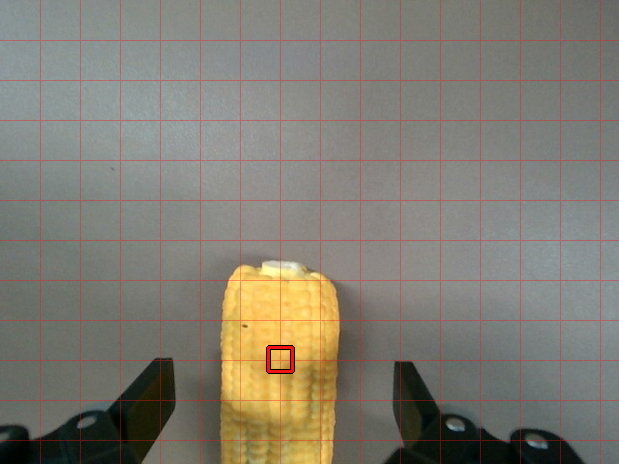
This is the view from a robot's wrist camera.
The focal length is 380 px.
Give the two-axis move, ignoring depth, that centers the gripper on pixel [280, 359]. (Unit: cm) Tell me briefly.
Relative to where the gripper currently aims, pixel [280, 359] lies 0.1 cm left and 1.5 cm up.

